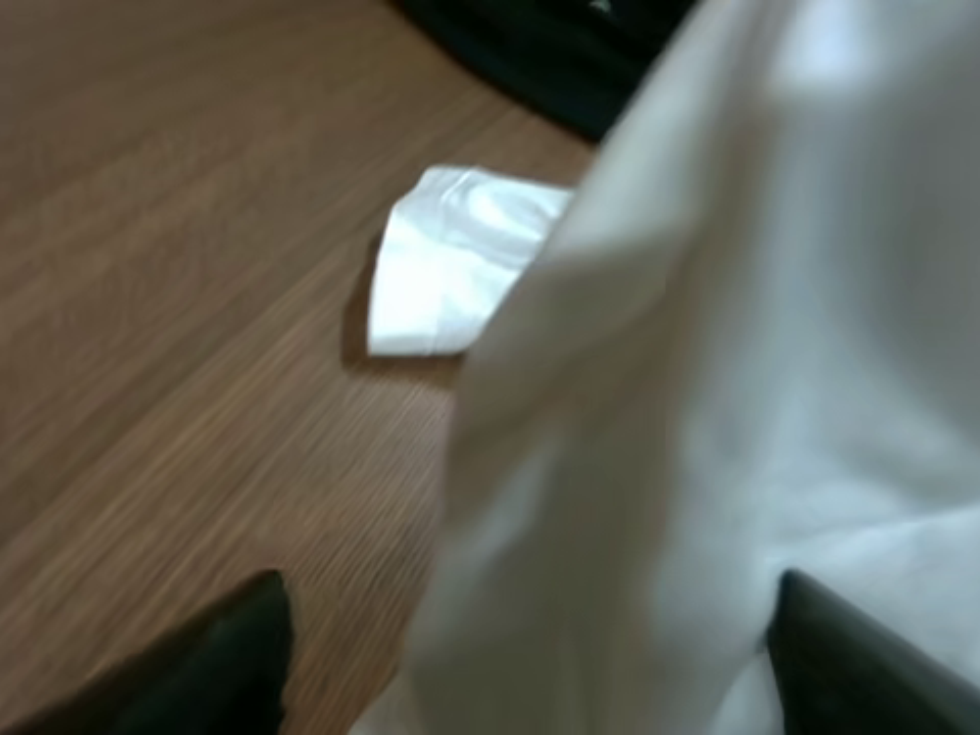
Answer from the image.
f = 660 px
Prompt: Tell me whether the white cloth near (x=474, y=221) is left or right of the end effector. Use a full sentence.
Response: Horizontally, the white cloth near (x=474, y=221) is offset from the gripper to the left.

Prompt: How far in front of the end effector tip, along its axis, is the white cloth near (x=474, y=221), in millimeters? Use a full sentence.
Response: The gripper's remaining advance to be level with the white cloth near (x=474, y=221) is 248 mm.

